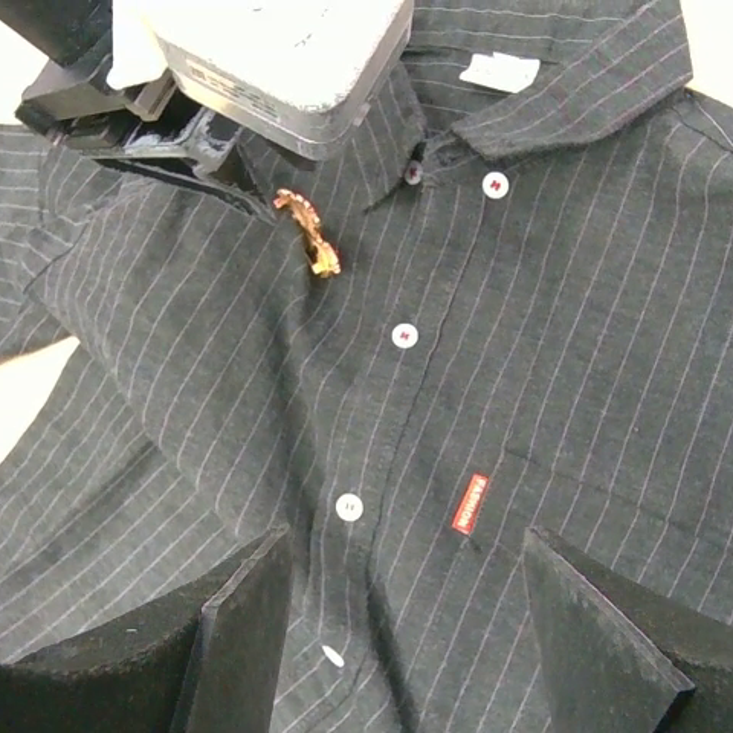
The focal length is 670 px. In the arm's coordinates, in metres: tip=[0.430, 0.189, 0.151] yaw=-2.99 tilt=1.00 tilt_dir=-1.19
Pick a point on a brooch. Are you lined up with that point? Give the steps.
Brooch: at (322, 255)
Spot straight below the gripper: (513, 531)
Offset right in the picture ~ -0.085 m
Offset up in the picture ~ 0.127 m
Picture right, in the arm's axes = (cos(yaw), sin(yaw)) = (cos(-2.99), sin(-2.99)) = (-0.989, -0.151)
Picture up, in the arm's axes = (-sin(yaw), cos(yaw)) = (0.151, -0.989)
Move = offset right * picture right + offset up * picture up = -0.085 * (-0.989, -0.151) + 0.127 * (0.151, -0.989) = (0.103, -0.113) m
New position = tip + move = (0.430, 0.189) + (0.103, -0.113) = (0.533, 0.076) m
Length of the move = sqrt(0.103**2 + (-0.113)**2) = 0.153 m
Lined up (within 0.02 m)? 0.153 >= 0.02, so no
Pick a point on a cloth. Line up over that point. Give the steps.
Cloth: at (660, 336)
Spot straight below the gripper: (513, 531)
Offset right in the picture ~ 0.062 m
Offset up in the picture ~ 0.074 m
Picture right, in the arm's axes = (cos(yaw), sin(yaw)) = (cos(-2.99), sin(-2.99)) = (-0.989, -0.151)
Picture up, in the arm's axes = (-sin(yaw), cos(yaw)) = (0.151, -0.989)
Move = offset right * picture right + offset up * picture up = 0.062 * (-0.989, -0.151) + 0.074 * (0.151, -0.989) = (-0.050, -0.083) m
New position = tip + move = (0.430, 0.189) + (-0.050, -0.083) = (0.380, 0.106) m
Length of the move = sqrt((-0.050)**2 + (-0.083)**2) = 0.097 m
Lined up already (within 0.02 m)? 0.097 >= 0.02, so no
